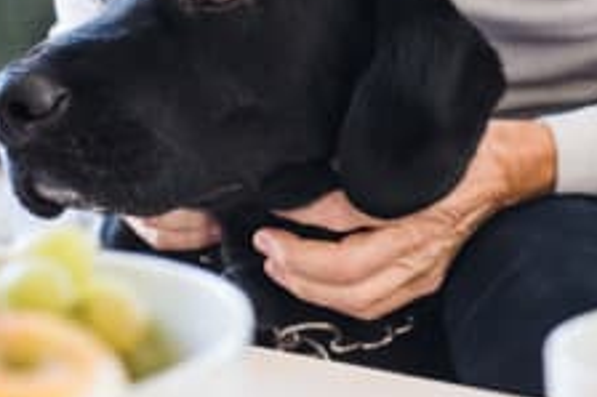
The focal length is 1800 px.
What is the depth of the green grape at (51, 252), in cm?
59.6
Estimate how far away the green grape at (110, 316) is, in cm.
58.1
